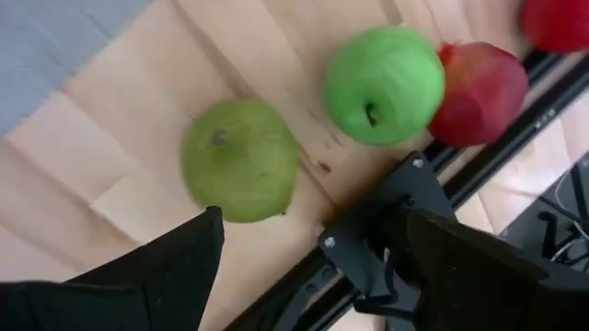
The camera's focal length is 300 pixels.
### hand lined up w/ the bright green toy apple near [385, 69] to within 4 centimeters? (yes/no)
No.

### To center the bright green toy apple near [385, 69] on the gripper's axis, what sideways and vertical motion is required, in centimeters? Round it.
5 to the right / 5 up

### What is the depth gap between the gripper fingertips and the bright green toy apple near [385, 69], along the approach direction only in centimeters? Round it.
10

